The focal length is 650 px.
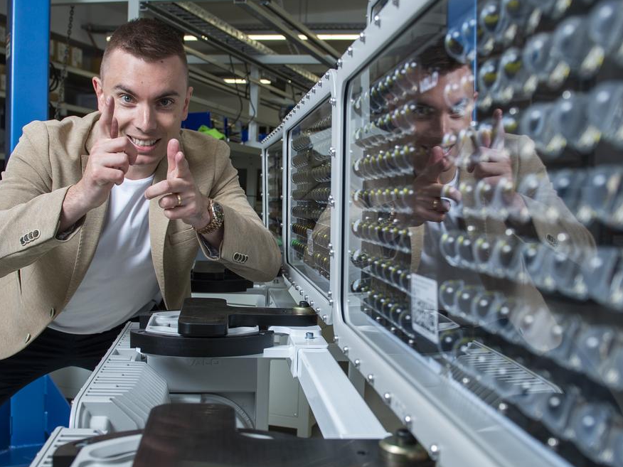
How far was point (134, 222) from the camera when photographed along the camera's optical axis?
5.33 ft

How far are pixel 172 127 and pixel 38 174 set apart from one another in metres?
0.34

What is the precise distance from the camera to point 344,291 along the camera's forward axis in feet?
3.13

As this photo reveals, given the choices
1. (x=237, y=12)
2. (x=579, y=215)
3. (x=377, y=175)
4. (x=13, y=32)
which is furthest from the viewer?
(x=237, y=12)

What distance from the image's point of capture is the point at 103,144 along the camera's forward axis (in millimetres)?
1149

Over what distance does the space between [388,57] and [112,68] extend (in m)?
0.90

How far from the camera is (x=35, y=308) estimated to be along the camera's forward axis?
5.01ft

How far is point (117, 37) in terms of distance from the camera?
1474mm

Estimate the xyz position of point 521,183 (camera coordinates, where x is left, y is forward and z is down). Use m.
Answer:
(-0.16, 0.49, -0.04)

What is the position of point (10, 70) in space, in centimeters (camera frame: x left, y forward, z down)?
(98, 207, -53)

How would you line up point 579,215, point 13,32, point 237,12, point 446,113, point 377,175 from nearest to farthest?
point 579,215 → point 446,113 → point 377,175 → point 13,32 → point 237,12

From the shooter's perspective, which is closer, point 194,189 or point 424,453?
point 424,453

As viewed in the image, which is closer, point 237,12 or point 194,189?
point 194,189

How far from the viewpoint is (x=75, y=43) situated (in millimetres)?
7401

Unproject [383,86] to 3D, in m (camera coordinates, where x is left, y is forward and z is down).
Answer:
(-0.09, 0.78, -0.18)

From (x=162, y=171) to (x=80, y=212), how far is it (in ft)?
1.54

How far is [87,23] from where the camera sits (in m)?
7.58

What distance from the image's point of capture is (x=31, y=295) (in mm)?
1532

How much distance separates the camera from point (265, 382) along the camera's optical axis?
69.0 inches

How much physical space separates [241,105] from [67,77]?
337 cm

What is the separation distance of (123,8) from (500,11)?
8.35 m

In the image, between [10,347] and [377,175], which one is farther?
[10,347]

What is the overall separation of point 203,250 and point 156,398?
21.4 inches
